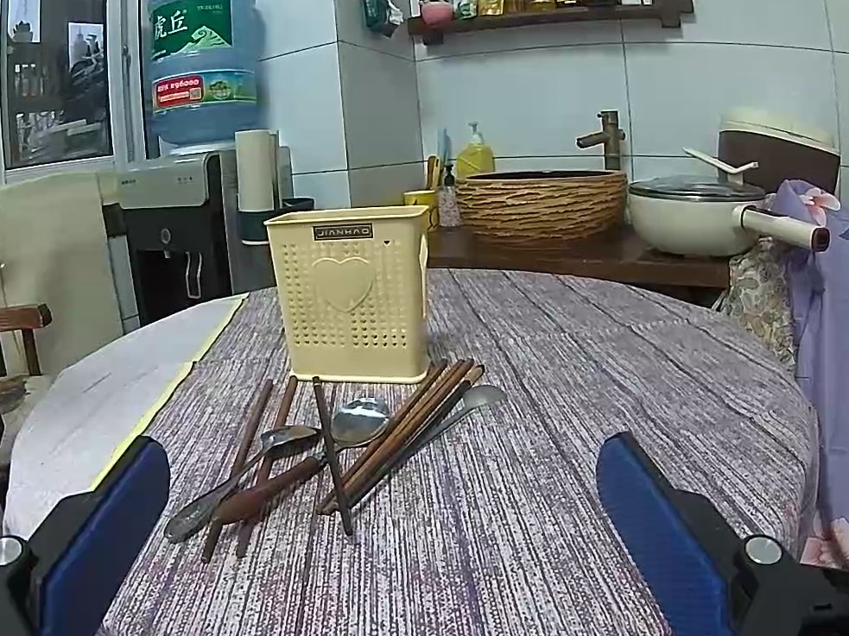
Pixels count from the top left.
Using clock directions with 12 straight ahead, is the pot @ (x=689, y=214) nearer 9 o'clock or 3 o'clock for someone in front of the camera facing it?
9 o'clock
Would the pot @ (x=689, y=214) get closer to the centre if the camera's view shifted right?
yes
